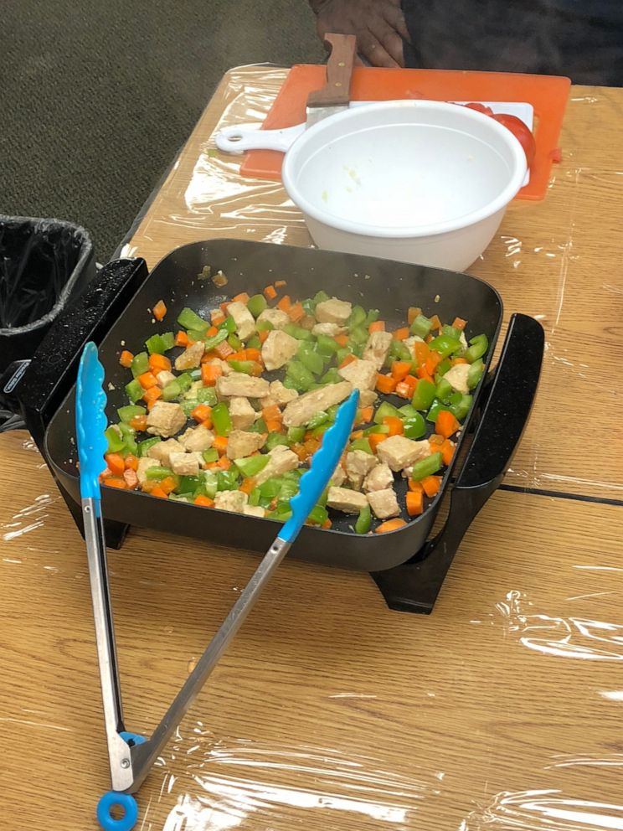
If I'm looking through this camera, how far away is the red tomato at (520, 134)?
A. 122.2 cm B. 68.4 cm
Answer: A
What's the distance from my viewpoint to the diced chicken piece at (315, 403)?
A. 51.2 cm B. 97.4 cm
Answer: B
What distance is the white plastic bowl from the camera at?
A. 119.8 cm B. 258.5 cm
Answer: A
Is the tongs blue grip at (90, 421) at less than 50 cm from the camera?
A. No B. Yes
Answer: A
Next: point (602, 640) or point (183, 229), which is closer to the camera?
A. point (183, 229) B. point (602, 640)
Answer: B
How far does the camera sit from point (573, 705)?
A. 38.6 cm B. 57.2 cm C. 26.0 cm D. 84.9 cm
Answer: D
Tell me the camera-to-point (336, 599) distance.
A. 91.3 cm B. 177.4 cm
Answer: A
